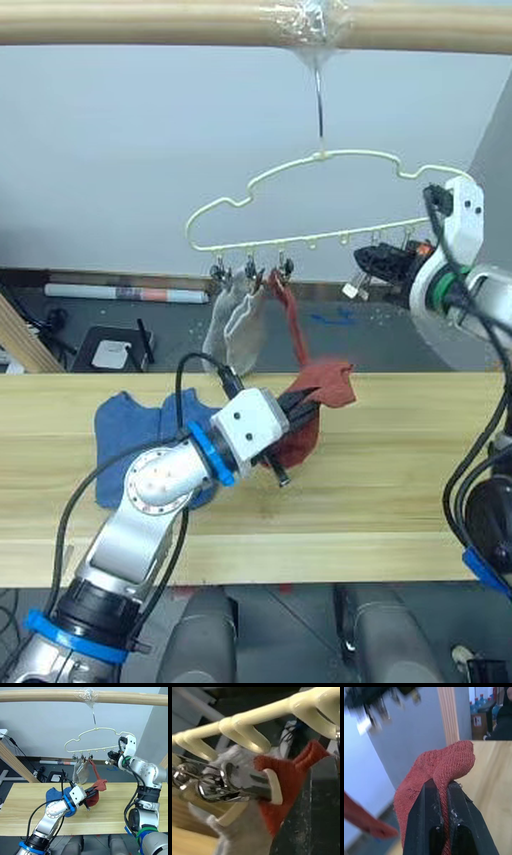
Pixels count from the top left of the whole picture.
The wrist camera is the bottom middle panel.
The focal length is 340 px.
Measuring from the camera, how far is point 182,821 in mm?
581

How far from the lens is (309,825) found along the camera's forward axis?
0.068 meters

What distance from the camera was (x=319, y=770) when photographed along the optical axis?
0.276 feet

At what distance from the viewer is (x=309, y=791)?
0.077 metres

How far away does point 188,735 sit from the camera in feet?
0.477
